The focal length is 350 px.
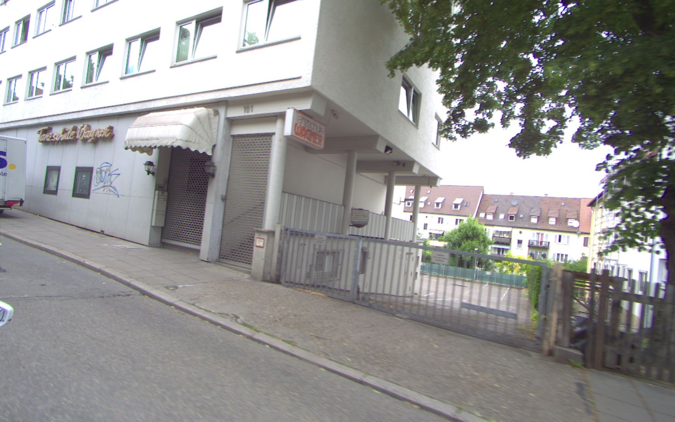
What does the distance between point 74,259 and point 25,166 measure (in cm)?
814

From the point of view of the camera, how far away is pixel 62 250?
7.98m

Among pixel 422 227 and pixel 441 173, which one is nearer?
pixel 441 173

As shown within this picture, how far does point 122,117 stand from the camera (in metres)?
11.4

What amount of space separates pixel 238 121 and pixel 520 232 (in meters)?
61.0

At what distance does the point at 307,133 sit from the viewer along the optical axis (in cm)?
795

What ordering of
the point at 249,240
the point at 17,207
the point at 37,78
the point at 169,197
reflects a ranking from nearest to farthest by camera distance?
1. the point at 249,240
2. the point at 169,197
3. the point at 17,207
4. the point at 37,78

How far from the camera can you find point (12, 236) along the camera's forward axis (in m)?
9.24

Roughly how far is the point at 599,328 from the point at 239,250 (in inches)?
287

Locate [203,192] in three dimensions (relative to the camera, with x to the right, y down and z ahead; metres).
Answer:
(-3.73, -0.73, 9.52)

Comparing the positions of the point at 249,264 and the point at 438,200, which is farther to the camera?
the point at 438,200

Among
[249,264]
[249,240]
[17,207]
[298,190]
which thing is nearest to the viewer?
[249,264]

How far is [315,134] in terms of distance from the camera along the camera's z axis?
823cm

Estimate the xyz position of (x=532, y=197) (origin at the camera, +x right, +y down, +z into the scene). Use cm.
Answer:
(3526, -397, 6318)

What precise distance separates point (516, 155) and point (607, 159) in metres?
1.71

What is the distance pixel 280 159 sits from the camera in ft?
26.4

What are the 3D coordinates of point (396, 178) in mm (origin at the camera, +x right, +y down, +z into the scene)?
(2832, -1984, 17253)

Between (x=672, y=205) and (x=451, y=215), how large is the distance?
6128 centimetres

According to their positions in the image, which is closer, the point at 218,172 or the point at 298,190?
the point at 218,172

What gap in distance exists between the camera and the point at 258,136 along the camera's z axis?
973cm

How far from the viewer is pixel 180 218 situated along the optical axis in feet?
35.8

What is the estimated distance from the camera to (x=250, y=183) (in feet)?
32.1

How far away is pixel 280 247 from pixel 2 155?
11423 millimetres
